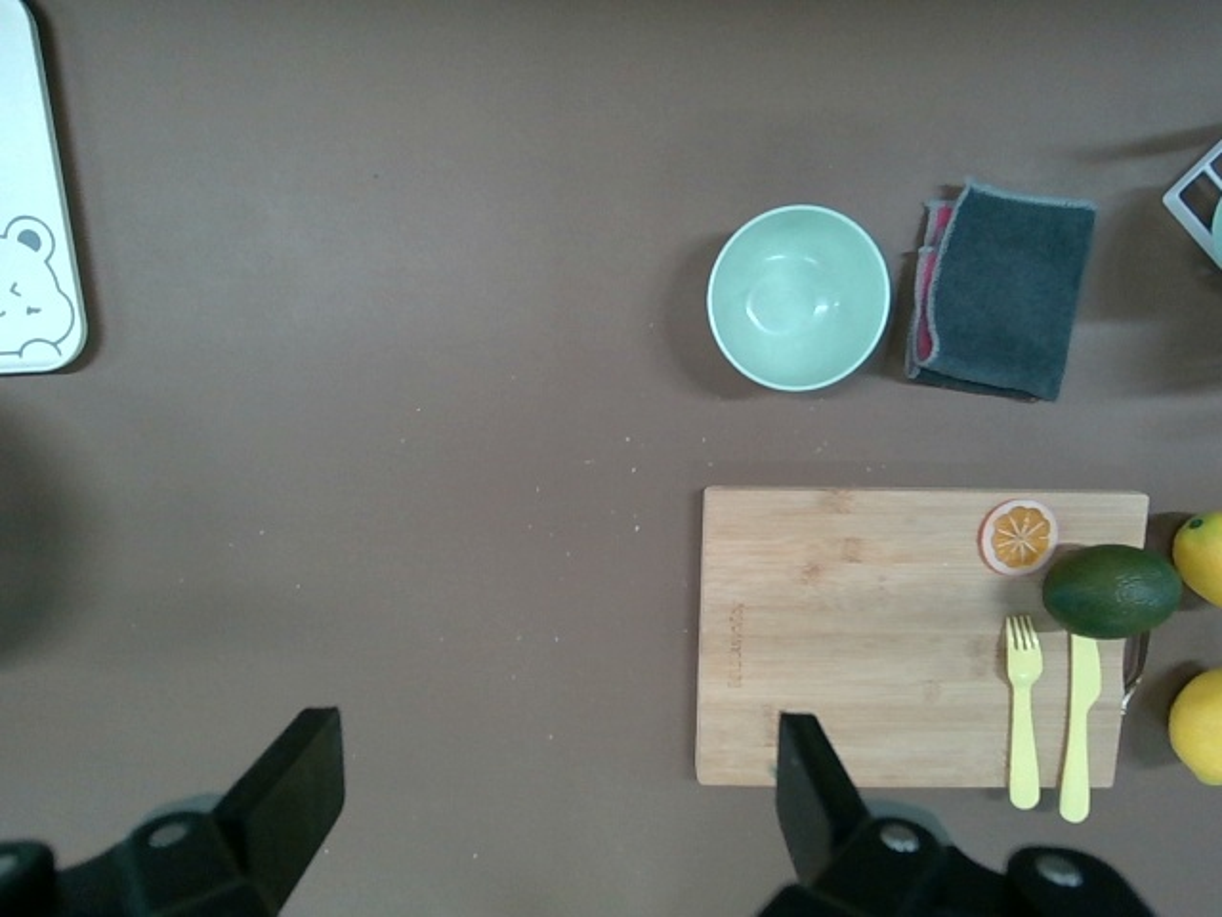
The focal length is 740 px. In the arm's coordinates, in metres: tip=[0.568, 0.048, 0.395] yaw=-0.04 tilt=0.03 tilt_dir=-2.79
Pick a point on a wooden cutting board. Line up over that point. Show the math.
Wooden cutting board: at (854, 610)
Going straight down, the gripper lands at: (609, 474)
Error right in the image ≈ 0.184 m
Error up in the image ≈ -0.103 m
Image right, in the arm's axes = (cos(yaw), sin(yaw)) = (cos(-0.04), sin(-0.04)) = (0.999, -0.040)
Image up, in the arm's axes = (-sin(yaw), cos(yaw)) = (0.040, 0.999)
Move = error right · image right + error up · image up = 0.184 · (0.999, -0.040) + (-0.103) · (0.040, 0.999) = (0.180, -0.110) m
Goal = tip + move = (0.568, 0.048) + (0.180, -0.110) = (0.748, -0.062) m
Distance to move = √(0.180² + (-0.110)²) = 0.211 m
Lined up to begin with (within 0.02 m)? 0.211 ≥ 0.02, so no
